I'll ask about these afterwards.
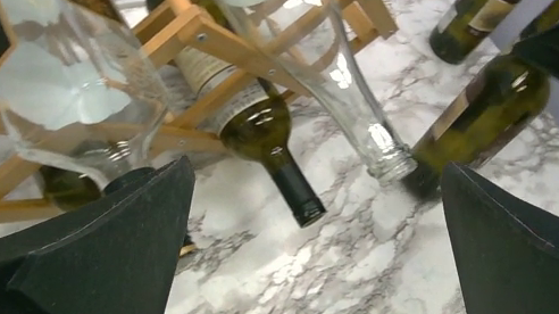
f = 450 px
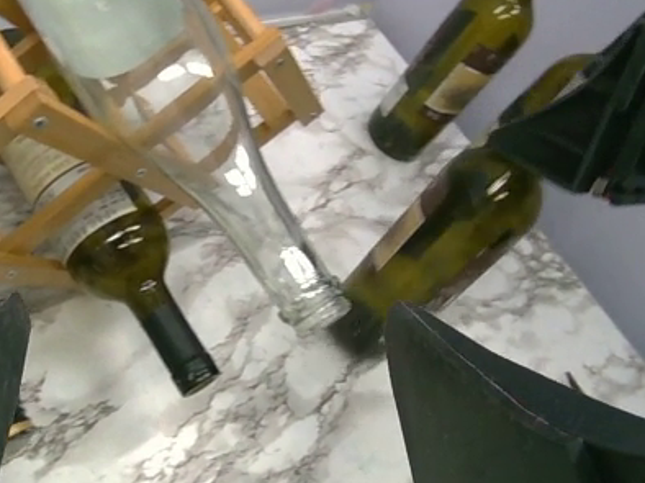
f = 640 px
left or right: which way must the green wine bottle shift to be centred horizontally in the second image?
left
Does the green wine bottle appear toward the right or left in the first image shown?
right
